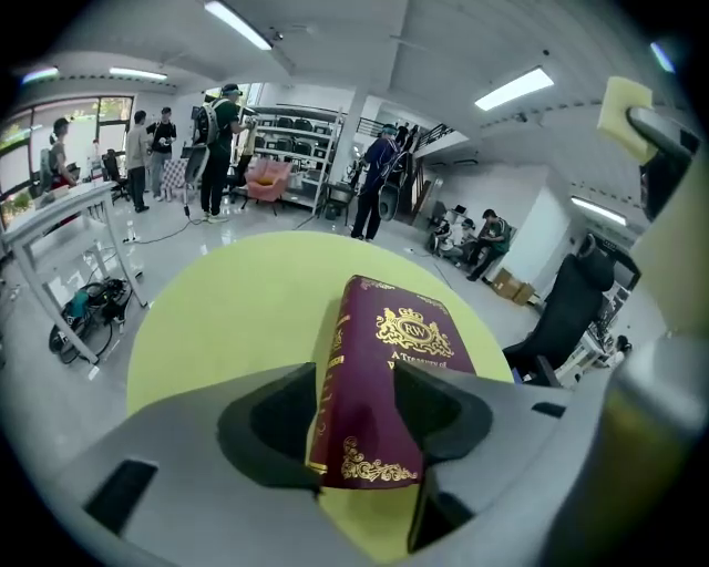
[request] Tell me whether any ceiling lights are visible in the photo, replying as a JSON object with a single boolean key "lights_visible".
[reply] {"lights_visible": true}
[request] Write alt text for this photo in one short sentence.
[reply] Fisheye view of a gripper's jaws on either side of a maroon book on a round yellow-green surface, with people standing and sitting in a bright workspace behind.
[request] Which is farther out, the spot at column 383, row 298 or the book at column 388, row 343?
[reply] The spot at column 383, row 298.
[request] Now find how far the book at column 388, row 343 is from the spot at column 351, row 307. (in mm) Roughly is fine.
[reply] 56 millimetres.
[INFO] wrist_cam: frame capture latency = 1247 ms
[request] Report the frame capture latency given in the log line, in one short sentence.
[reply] The frame capture latency is 1247 ms.
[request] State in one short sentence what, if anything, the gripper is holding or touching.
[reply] The gripper's jaws are closed around, or very nearly touching, a maroon book with gold decoration.
